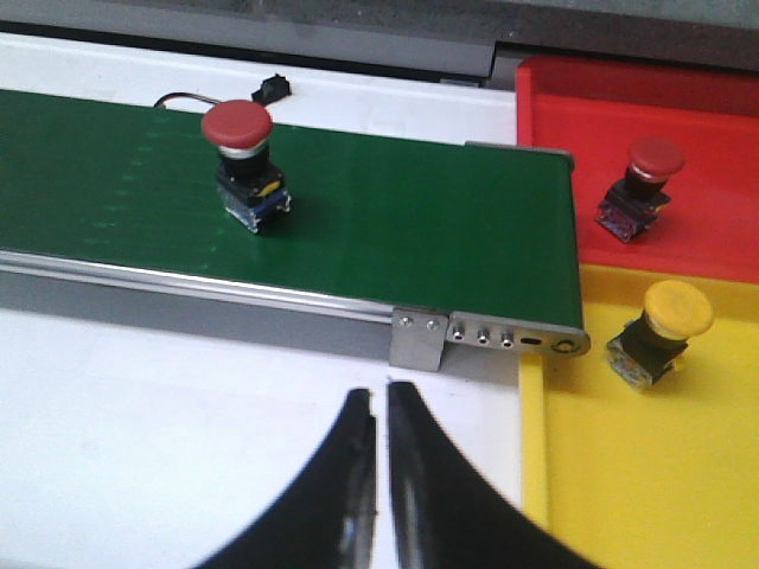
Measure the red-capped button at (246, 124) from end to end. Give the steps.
Actual span ≈ 3.7 cm
Edge pixels: (202, 124), (272, 124)
Apparent span = 272 - 202 = 70 px
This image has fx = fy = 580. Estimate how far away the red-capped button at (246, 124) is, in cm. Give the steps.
Distance from the camera = focal length * actual span / apparent span = 580 * 3.7 / 70 = 30.7 cm
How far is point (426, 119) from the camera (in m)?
0.551
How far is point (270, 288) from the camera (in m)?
0.345
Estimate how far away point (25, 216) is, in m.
0.372
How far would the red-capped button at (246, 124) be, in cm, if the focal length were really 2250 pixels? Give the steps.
Distance from the camera = focal length * actual span / apparent span = 2250 * 3.7 / 70 = 118.9 cm
